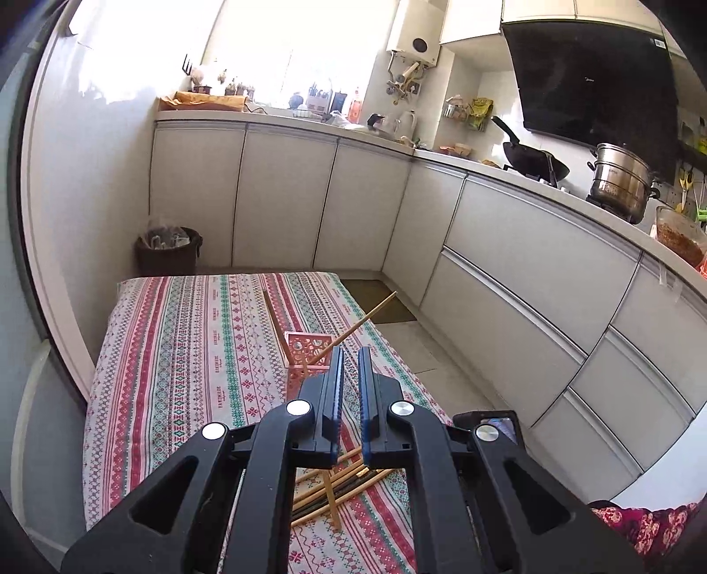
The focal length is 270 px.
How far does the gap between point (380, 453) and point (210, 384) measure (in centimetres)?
40.8

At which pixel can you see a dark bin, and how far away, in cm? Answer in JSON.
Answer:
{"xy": [166, 252], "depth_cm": 76.9}

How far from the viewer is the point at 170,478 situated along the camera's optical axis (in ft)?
0.144

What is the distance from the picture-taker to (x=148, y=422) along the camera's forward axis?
27.3 centimetres

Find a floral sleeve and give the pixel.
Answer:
[641,526]

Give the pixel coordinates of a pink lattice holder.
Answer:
(305, 349)

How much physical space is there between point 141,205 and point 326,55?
1.481 metres

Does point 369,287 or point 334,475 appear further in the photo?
point 369,287

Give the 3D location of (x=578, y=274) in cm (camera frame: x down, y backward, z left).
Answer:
(-4.0, -57.3, -63.4)

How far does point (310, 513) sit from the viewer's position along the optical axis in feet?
0.801

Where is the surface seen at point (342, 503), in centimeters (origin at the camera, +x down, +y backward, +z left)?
(27.3, -26.7, 1.4)

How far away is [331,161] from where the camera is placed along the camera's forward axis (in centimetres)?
110.7

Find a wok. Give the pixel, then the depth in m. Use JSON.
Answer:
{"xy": [535, 161], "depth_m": 0.812}

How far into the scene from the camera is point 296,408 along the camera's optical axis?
3.05 inches

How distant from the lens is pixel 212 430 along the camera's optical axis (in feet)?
0.211

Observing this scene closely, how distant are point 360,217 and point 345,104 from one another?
845mm

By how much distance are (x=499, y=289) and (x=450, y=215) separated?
382mm

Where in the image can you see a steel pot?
(619,181)

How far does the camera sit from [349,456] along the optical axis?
33.2cm

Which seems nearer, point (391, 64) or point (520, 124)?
point (520, 124)

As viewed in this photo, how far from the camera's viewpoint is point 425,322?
1240mm

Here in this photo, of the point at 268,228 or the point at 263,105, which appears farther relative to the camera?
the point at 263,105
